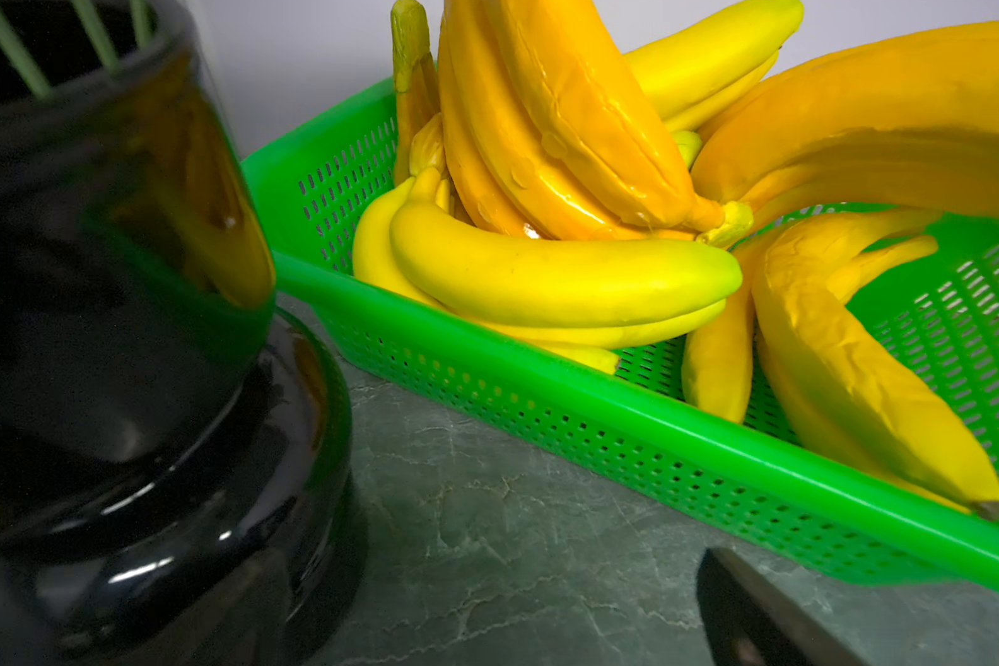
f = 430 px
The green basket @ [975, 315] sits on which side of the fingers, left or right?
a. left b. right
b
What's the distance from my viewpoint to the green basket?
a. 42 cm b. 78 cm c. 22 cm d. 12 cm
c
